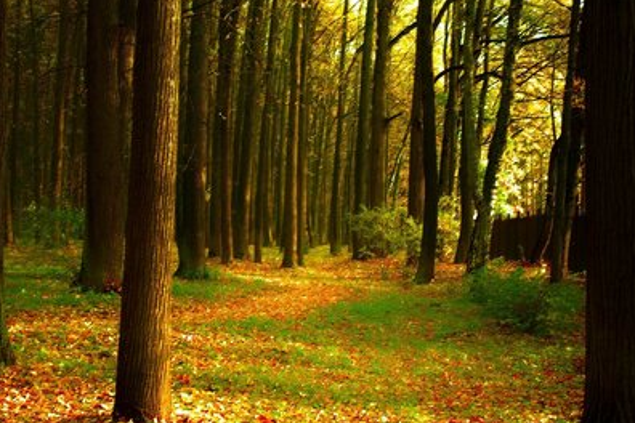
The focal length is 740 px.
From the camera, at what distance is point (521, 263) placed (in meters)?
27.1

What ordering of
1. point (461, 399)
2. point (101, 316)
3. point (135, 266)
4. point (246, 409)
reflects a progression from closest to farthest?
1. point (135, 266)
2. point (246, 409)
3. point (461, 399)
4. point (101, 316)

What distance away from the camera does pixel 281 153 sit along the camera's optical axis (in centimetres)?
3899

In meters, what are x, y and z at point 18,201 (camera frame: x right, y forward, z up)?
(-11.91, 29.13, 0.41)

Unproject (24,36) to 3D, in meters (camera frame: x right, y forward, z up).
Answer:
(-12.17, 30.63, 7.30)

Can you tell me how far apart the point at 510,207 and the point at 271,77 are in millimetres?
21812

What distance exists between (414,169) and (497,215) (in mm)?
15320

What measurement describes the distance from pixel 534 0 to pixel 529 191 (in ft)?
89.5

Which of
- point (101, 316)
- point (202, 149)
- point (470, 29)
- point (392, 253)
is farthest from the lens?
point (392, 253)

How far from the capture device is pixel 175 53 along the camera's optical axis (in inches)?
267

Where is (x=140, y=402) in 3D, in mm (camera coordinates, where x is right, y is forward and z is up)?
(-1676, 6885, -1812)

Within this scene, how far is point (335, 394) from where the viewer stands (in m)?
9.67

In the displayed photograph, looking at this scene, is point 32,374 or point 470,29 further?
point 470,29

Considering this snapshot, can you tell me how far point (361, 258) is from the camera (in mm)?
30517

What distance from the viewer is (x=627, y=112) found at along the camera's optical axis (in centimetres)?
621

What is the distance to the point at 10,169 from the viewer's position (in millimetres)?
28170

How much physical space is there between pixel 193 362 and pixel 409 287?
11.8 m

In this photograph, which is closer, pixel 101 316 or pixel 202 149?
pixel 101 316

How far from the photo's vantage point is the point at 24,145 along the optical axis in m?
36.6

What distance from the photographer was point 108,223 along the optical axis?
575 inches

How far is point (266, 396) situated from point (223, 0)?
15638 mm

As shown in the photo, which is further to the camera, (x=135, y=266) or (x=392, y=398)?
(x=392, y=398)

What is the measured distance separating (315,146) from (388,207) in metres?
16.5
